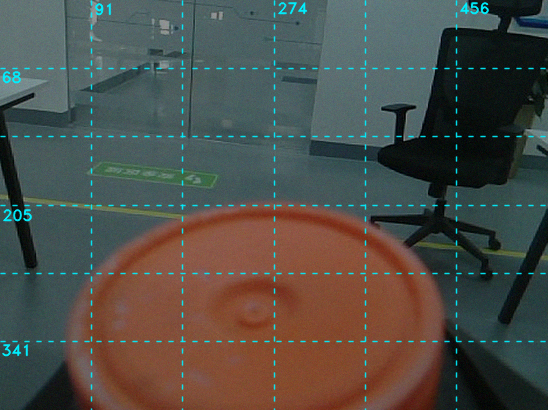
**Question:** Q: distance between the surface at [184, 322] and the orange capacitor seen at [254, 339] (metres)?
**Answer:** 0.01 meters

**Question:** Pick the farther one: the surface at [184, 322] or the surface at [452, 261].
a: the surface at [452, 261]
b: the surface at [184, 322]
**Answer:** a

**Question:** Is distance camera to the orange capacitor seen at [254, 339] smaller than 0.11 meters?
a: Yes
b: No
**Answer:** a

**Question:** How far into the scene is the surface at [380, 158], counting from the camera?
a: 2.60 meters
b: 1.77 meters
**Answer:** a

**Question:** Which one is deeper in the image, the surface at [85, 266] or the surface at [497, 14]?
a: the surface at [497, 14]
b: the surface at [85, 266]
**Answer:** a

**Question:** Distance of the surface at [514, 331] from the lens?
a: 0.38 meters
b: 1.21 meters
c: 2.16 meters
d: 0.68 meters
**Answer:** c

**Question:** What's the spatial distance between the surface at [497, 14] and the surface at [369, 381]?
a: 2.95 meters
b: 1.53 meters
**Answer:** a

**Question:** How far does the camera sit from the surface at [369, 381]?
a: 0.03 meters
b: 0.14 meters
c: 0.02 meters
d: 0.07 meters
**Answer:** d

